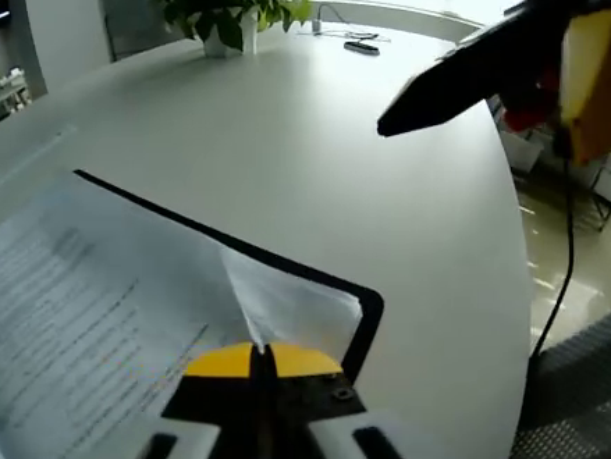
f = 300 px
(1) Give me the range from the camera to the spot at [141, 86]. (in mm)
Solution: 458
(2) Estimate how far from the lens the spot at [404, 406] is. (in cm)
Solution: 11.0
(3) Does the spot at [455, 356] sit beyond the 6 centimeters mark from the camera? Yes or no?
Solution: Yes
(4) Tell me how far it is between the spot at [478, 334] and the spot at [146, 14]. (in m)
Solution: 3.372
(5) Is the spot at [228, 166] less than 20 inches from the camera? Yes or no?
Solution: Yes
